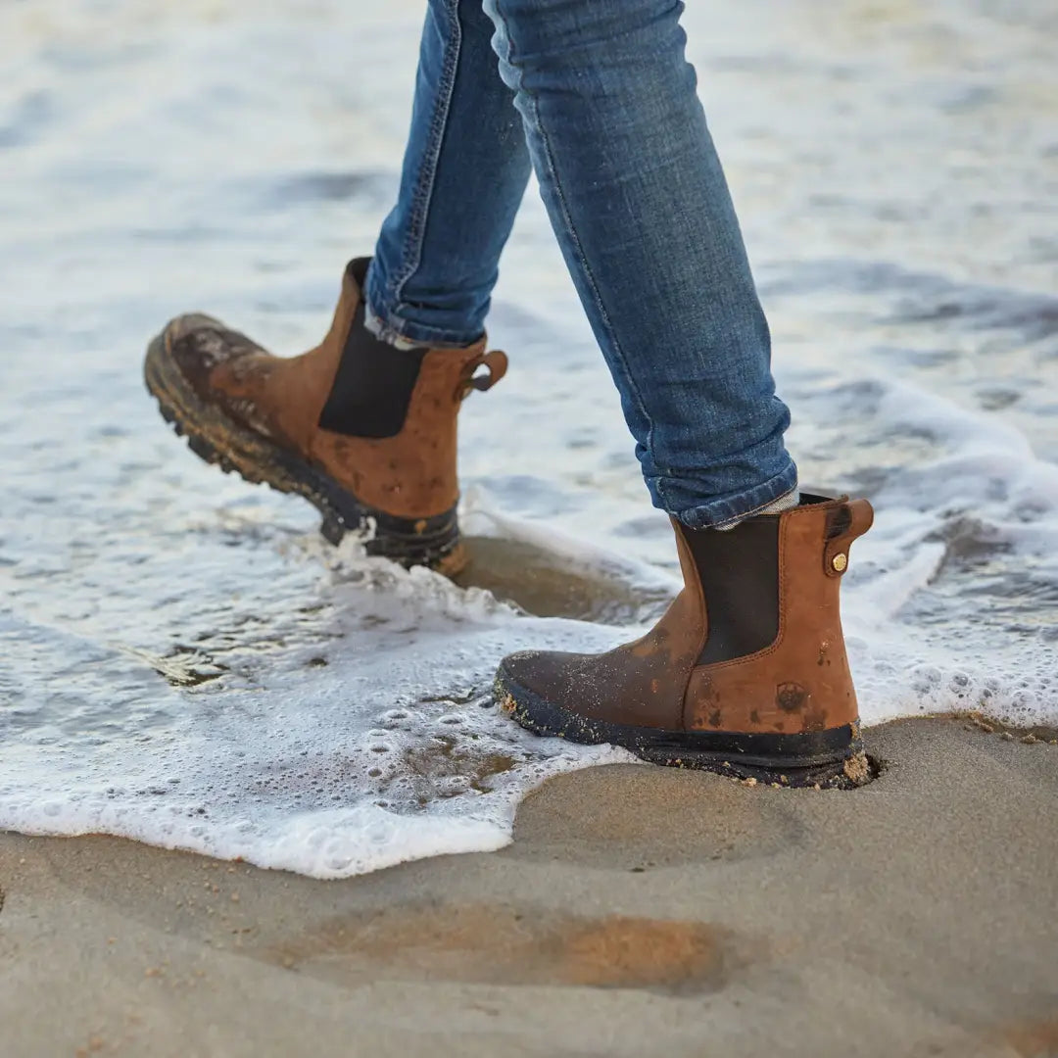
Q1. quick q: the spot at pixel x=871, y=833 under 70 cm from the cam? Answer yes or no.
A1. No

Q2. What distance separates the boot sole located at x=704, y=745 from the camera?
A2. About 167.0 cm

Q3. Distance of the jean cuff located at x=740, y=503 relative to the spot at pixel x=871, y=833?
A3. About 25.7 cm

